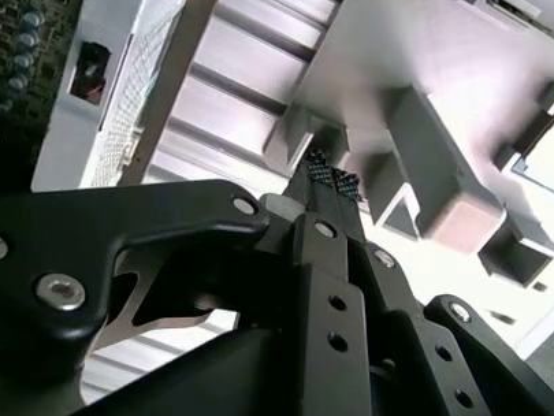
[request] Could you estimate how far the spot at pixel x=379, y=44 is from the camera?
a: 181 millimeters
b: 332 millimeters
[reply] b
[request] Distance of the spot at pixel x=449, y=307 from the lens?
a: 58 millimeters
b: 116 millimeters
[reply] b
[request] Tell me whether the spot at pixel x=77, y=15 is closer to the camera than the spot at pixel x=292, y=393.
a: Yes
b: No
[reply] b
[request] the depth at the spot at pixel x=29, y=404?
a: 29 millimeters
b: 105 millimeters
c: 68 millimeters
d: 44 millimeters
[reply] c
